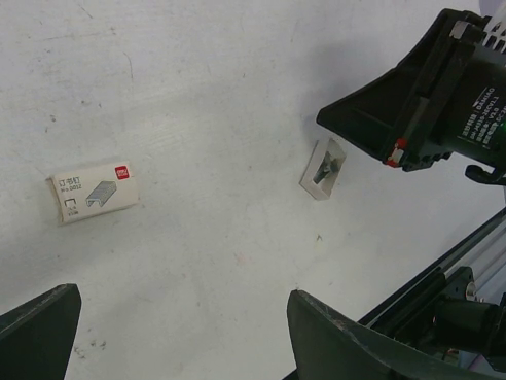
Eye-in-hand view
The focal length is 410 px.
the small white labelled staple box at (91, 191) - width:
31 mm.
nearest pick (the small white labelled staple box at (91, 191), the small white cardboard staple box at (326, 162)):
The small white labelled staple box.
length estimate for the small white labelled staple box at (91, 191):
52 mm.
